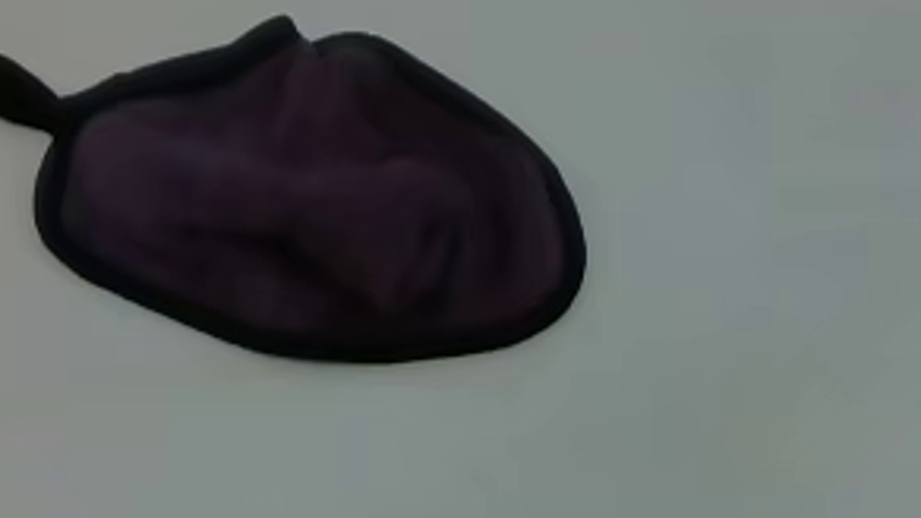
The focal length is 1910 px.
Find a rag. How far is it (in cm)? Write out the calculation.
Location: (310, 197)
Edge pixels: (36, 189), (566, 189)
Size in the image = 566 - 36 = 530 px
Physical size ≈ 16.1 cm
Distance from the camera = focal length × physical size / size in the image = 1910 × 16.1 / 530 = 58.0 cm
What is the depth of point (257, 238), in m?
0.571
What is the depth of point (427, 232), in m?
0.568
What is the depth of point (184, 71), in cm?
60.1
